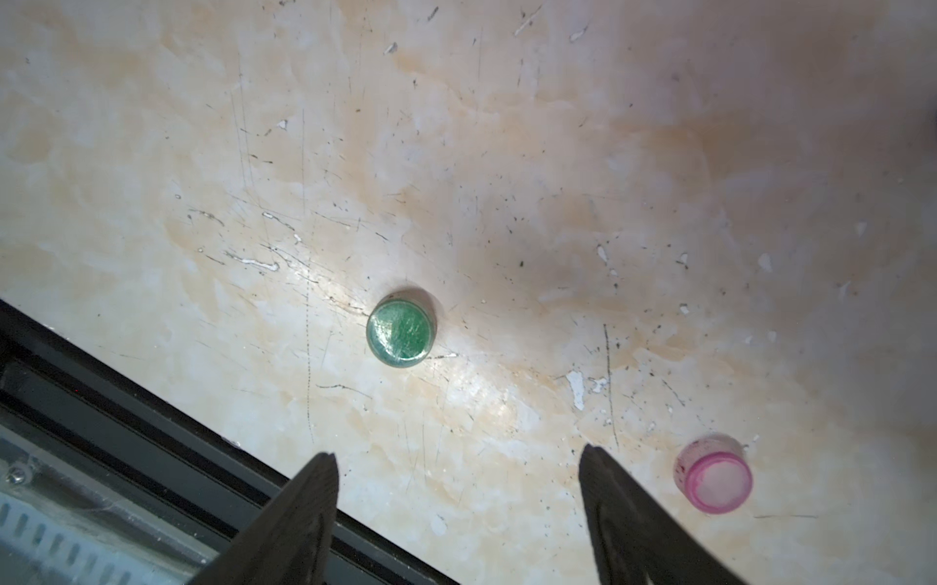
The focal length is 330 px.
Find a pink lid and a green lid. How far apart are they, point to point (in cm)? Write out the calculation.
Pink lid: pixel (716, 476), depth ≈ 16.9 cm
Green lid: pixel (402, 325), depth ≈ 15.7 cm
Offset in the image plane ≈ 17.6 cm
Depth offset = 16.9 − 15.7 = 1.2 cm
Straight-line distance = √(offset in the image plane² + depth offset²) = √(17.6² + 1.2²) = 17.6 cm
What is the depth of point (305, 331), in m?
0.171
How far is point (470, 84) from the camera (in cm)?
14.8
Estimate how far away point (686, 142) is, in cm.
15.0
